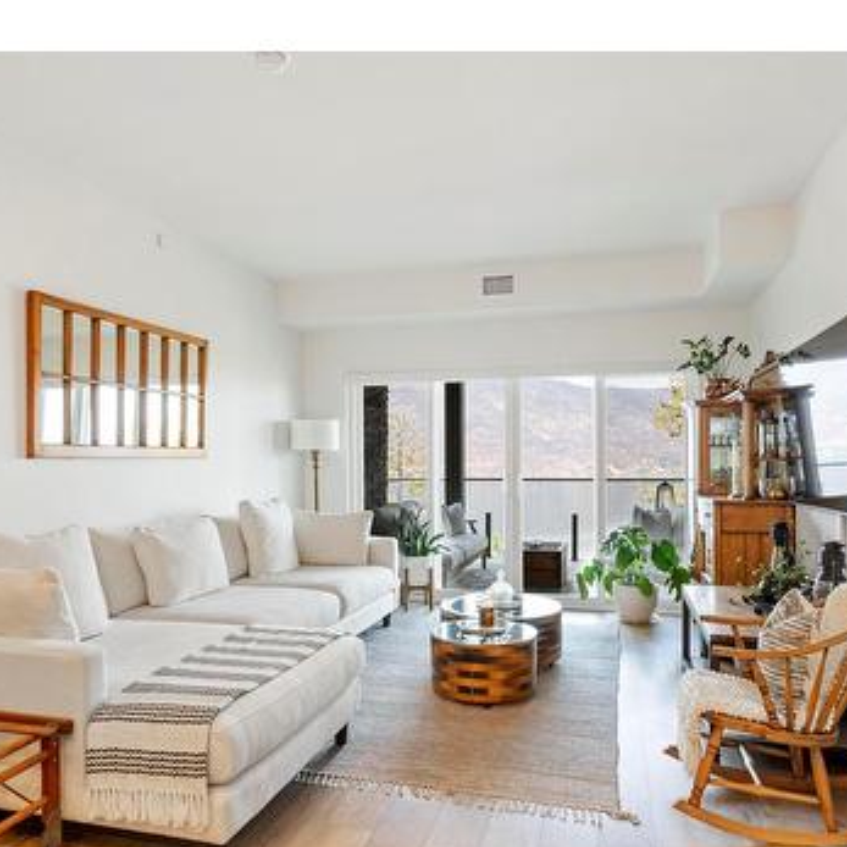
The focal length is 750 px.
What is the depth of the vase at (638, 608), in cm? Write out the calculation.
Opposite edges: (613, 599), (657, 599)
Actual span ~ 31.6 cm
Span in the image = 657 - 613 = 44 px
Distance from the camera = focal length * actual span / span in the image = 750 * 31.6 / 44 = 538.6 cm
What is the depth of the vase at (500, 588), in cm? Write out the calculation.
Opposite edges: (502, 569), (502, 608)
Actual span ~ 22.4 cm
Span in the image = 608 - 569 = 39 px
Distance from the camera = focal length * actual span / span in the image = 750 * 22.4 / 39 = 430.8 cm
